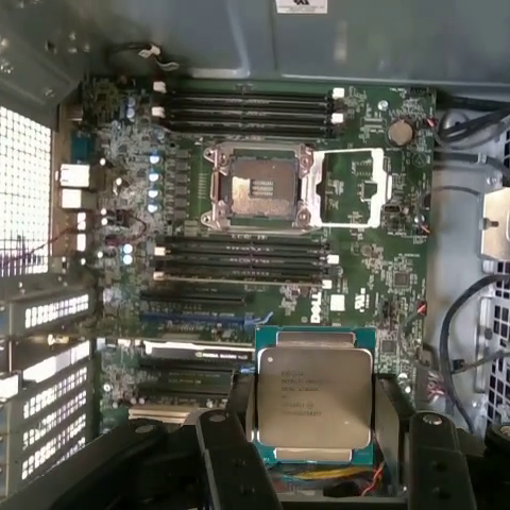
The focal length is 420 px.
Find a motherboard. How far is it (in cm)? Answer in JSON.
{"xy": [261, 202], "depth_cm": 35.8}
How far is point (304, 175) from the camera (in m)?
0.356
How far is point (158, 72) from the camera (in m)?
0.348
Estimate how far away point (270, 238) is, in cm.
36.1
